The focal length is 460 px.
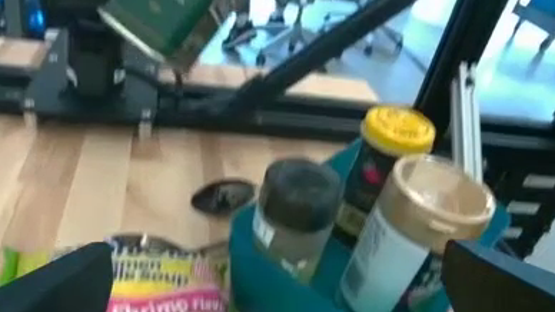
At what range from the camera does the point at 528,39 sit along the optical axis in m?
3.940

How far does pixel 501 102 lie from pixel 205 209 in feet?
9.462

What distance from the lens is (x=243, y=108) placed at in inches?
19.01

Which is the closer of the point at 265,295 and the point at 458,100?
the point at 265,295

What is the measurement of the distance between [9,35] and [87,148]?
5.558 feet

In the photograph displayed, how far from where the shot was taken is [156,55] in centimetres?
17.5

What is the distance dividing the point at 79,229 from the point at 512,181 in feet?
1.635

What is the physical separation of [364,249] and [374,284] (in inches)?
0.84

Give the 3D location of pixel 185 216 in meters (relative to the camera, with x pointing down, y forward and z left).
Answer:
(0.049, 0.370, 0.075)

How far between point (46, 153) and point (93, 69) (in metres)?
0.091

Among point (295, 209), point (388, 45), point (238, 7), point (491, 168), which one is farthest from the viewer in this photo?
point (388, 45)

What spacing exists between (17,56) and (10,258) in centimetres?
35.9

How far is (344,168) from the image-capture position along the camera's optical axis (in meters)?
0.371

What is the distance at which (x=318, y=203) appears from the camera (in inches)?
9.52

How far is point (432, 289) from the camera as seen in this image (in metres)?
0.275

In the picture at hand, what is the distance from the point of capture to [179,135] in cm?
46.8

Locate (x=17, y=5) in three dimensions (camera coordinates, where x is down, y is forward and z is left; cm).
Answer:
(-57.7, 172.2, 99.4)

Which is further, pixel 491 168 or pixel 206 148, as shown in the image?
pixel 491 168

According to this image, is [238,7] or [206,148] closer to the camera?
[238,7]

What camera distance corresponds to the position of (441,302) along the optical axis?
0.910 ft

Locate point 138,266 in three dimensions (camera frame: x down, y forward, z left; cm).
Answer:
(6.4, 25.9, 8.1)

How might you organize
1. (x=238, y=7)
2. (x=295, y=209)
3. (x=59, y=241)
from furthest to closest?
(x=59, y=241), (x=295, y=209), (x=238, y=7)

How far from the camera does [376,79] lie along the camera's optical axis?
2.954m
